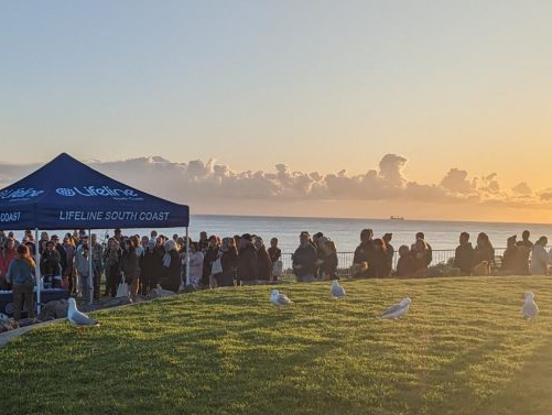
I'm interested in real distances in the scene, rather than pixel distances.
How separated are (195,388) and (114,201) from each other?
9.00 metres

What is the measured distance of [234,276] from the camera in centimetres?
2068

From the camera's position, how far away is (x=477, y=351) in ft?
32.8

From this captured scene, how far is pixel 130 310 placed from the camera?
44.0 ft

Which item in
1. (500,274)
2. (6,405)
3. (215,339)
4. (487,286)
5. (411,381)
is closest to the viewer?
(6,405)

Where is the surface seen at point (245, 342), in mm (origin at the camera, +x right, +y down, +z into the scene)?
(-427, 1832, 9790)

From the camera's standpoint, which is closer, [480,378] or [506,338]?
[480,378]

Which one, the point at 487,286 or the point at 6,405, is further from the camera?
the point at 487,286

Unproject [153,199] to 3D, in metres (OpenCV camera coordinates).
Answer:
(-2.76, -0.14, 16.37)

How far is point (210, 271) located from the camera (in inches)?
832

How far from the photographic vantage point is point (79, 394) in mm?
7095

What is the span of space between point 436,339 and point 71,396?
567cm

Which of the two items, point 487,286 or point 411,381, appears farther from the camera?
point 487,286

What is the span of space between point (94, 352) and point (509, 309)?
29.7ft

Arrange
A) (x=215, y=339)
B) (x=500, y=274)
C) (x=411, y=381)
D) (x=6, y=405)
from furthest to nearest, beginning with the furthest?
(x=500, y=274), (x=215, y=339), (x=411, y=381), (x=6, y=405)

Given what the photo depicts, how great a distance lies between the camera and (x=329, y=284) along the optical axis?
62.0 ft

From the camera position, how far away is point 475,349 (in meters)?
10.2

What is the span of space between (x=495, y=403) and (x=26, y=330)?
6.77 metres

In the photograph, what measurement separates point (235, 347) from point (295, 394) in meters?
2.28

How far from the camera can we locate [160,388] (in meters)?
7.31

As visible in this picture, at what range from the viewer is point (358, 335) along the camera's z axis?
10716mm

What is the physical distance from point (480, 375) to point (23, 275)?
948 cm

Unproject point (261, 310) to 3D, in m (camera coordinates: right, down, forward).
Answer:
(-0.28, 1.87, 13.12)
